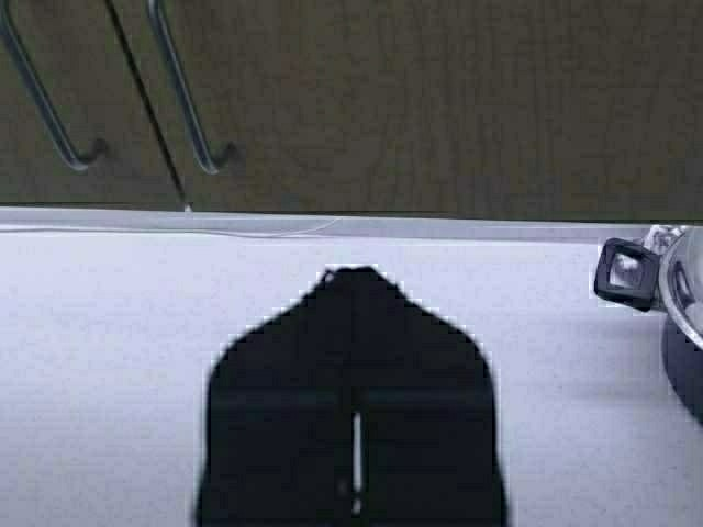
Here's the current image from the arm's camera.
Operator: So which is further, pixel column 655, row 432 or pixel column 186, row 382?
Robot: pixel column 186, row 382
Operator: Looking at this photo, what's the depth of pixel column 146, row 327? (Unit: cm) Digits only.
Robot: 80.3
Operator: Compute the depth of pixel column 542, row 346 in camera coordinates. (Unit: cm) Digits only.
Robot: 71.5
Operator: Which lies at a shorter distance from the camera: pixel column 571, row 415 or pixel column 379, row 240?
Robot: pixel column 571, row 415
Operator: Check: pixel column 557, row 455 nearer than 100 cm to camera? (yes/no)
Robot: Yes.
Operator: distance pixel column 542, row 346 and pixel column 186, row 382
(Unit: cm) Digits only.
Robot: 37.1
Operator: How far is pixel column 571, row 415 away from pixel column 655, row 432? (Unit: cm) Digits only.
Robot: 7.4
